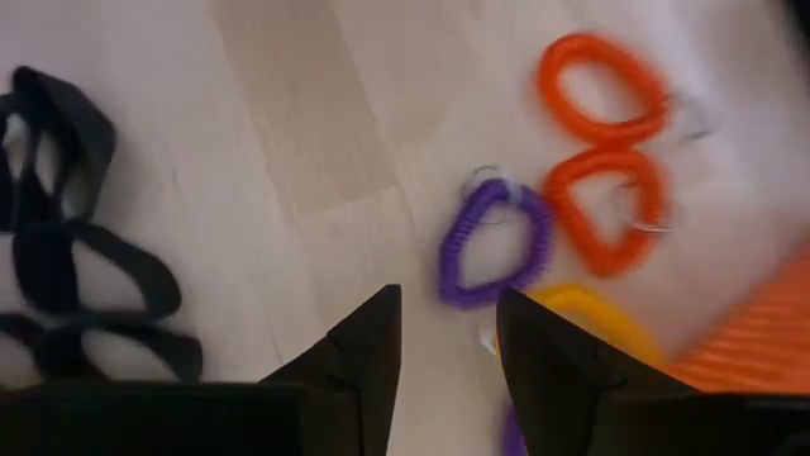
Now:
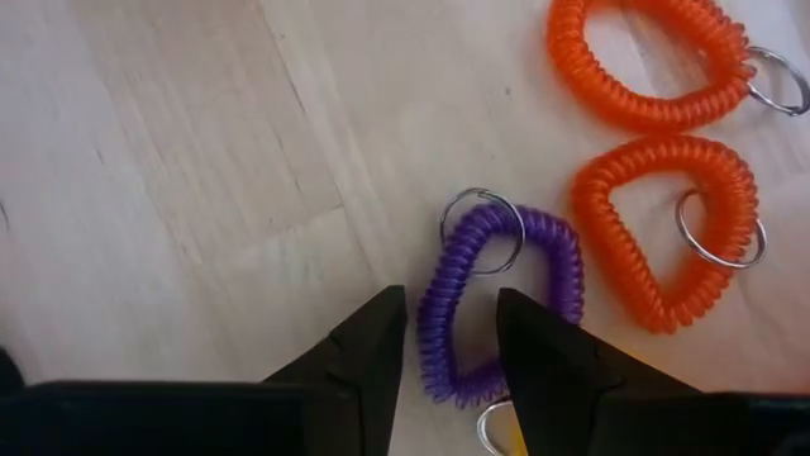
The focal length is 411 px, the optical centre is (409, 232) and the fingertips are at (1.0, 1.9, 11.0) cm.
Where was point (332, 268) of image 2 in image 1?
[388, 224]
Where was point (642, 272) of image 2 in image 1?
[596, 238]
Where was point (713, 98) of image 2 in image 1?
[643, 124]
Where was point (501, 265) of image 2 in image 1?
[501, 220]
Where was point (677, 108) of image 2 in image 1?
[620, 130]
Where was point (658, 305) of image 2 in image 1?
[607, 260]
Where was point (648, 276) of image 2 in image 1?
[600, 241]
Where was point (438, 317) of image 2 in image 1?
[453, 252]
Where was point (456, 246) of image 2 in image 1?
[469, 208]
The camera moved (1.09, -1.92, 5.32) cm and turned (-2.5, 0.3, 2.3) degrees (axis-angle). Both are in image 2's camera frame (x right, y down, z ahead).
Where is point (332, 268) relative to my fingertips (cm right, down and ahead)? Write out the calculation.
Match in image 1: (388, 224)
Lens distortion: small
Corrected for the turn = (388, 224) rotated by (2.5, -0.3, -2.3) degrees = (385, 207)
Disparity in y = 207 - 268 = -61 px
Pixels from centre = 207 - 232 = -25 px
Depth = (focal length * move down - pixels from centre * move ahead) / disparity = (411 * (-1.92) - (-25) * 5.32) / (-61) = (-789.12 - (-133)) / (-61) = -656.12 / (-61) = 10.8 cm
Right of the camera = (x - centre x) * depth / focal length = (332 - 409) * 10.8 / 411 = -2.0 cm
Down from the camera = (y - centre y) * depth / focal length = (268 - 232) * 10.8 / 411 = 0.9 cm
From the fingertips = (right, down, depth) - fingertips = (-2.0, 0.9, 10.8) - (1.0, 1.9, 11.0) = (-3.0, -1.0, -0.2) cm
Between the fingers? maybe
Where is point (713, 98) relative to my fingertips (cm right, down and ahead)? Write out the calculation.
Match in image 1: (643, 124)
Lens distortion: small
Corrected for the turn = (643, 124) rotated by (2.5, -0.3, -2.3) degrees = (638, 96)
Disparity in x = 638 - 713 = -75 px
Pixels from centre = 638 - 409 = 229 px
Depth = (focal length * move right - pixels from centre * move ahead) / disparity = (411 * 1.09 - 229 * 5.32) / (-75) = (447.99 - 1218.28) / (-75) = -770.29 / (-75) = 10.3 cm
Right of the camera = (x - centre x) * depth / focal length = (713 - 409) * 10.3 / 411 = 7.6 cm
Down from the camera = (y - centre y) * depth / focal length = (98 - 232) * 10.3 / 411 = -3.4 cm
From the fingertips = (right, down, depth) - fingertips = (7.6, -3.4, 10.3) - (1.0, 1.9, 11.0) = (6.6, -5.3, -0.7) cm
Between the fingers? no
